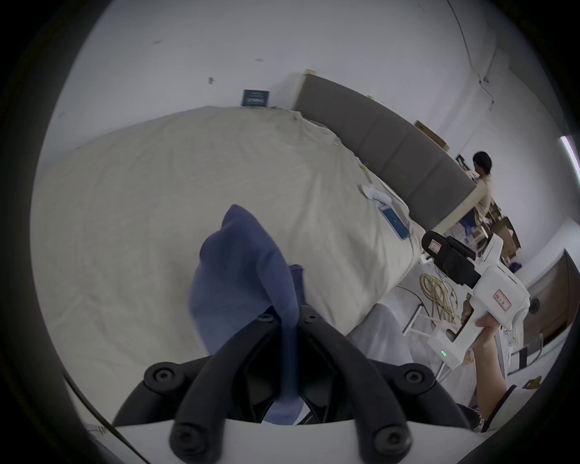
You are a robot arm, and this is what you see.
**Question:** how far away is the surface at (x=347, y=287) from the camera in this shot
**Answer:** 36.7 centimetres

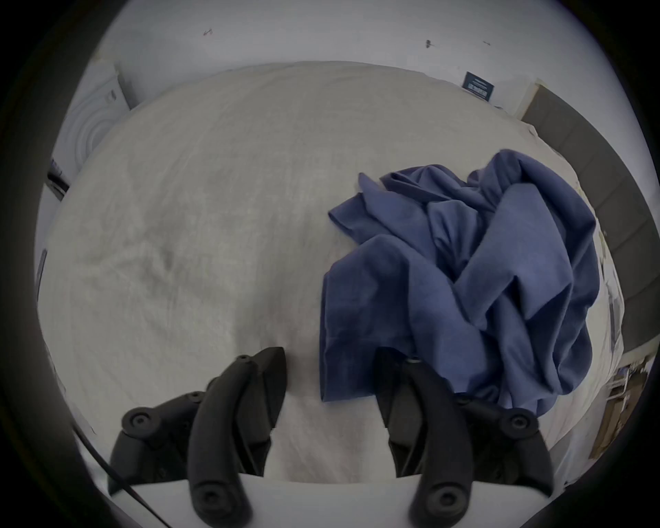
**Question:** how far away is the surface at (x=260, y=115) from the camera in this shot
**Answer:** 20.7 centimetres

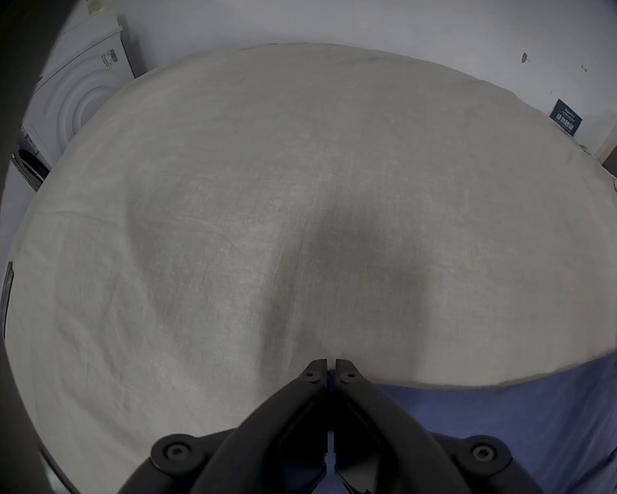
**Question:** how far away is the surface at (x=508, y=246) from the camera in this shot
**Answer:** 12.8 centimetres

